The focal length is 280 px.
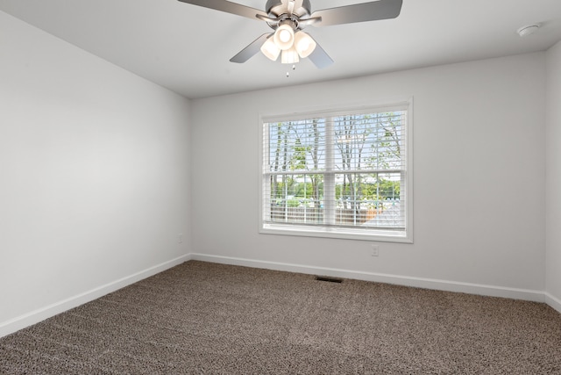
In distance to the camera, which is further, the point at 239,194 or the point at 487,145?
the point at 239,194

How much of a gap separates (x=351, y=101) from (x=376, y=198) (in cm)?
122

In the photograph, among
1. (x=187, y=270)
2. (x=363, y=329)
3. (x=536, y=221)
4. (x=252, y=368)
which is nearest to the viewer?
(x=252, y=368)

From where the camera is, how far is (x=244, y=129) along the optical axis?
3.88 m

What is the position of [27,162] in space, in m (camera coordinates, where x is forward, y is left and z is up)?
(2.24, 2.06, 0.21)

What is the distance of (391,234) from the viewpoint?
325 cm

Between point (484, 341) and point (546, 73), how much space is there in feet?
8.31

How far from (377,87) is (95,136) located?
3.12 metres

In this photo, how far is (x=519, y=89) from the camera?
2729 mm

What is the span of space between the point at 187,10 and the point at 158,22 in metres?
0.32

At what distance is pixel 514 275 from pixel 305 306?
2.15 meters

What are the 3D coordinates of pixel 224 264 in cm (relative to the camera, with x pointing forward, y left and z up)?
(394, 79, -110)

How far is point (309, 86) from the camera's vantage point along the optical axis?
3.55 m

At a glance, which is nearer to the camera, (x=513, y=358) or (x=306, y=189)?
(x=513, y=358)

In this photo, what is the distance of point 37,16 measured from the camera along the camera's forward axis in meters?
2.13

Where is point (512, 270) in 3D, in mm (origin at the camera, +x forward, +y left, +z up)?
(2787, -2343, -833)

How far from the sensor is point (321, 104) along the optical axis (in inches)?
137

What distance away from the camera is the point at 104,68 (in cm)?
288

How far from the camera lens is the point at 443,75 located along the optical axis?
2984 mm

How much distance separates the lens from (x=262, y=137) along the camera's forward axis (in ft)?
12.5

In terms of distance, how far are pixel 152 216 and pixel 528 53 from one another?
4.47 metres

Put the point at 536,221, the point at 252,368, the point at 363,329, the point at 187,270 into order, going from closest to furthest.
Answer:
the point at 252,368 < the point at 363,329 < the point at 536,221 < the point at 187,270

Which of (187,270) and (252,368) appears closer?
(252,368)
